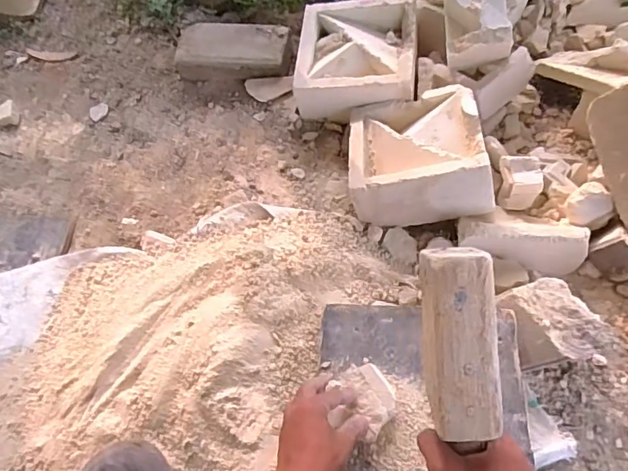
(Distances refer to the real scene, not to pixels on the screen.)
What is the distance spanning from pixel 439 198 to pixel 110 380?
505mm

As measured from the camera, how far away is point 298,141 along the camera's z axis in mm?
891

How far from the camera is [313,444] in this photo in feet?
1.572

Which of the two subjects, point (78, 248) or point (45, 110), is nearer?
point (78, 248)

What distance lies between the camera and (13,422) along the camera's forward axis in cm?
64.2

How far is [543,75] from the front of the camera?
2.897 ft

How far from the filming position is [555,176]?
2.542 feet

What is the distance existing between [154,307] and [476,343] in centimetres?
45.8

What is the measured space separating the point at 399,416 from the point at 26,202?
0.708 m

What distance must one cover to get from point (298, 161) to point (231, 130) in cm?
14.6

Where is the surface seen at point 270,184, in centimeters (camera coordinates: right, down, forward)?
(-7.3, -8.5, 83.3)

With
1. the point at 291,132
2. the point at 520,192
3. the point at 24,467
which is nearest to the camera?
the point at 24,467

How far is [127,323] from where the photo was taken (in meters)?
0.669

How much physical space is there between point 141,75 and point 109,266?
0.434 meters

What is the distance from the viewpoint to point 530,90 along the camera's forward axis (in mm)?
893

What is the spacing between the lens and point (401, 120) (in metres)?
0.818

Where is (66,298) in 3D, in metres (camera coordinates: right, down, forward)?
(-0.373, 0.094, 0.757)

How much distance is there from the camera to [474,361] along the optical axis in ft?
1.229

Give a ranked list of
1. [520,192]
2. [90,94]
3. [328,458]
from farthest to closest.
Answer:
[90,94], [520,192], [328,458]

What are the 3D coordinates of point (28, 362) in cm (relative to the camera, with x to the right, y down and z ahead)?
(-39.6, 17.5, 69.6)

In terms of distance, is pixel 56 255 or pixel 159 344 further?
pixel 56 255

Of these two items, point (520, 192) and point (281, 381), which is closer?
point (281, 381)

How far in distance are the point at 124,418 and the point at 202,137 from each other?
49.8 centimetres
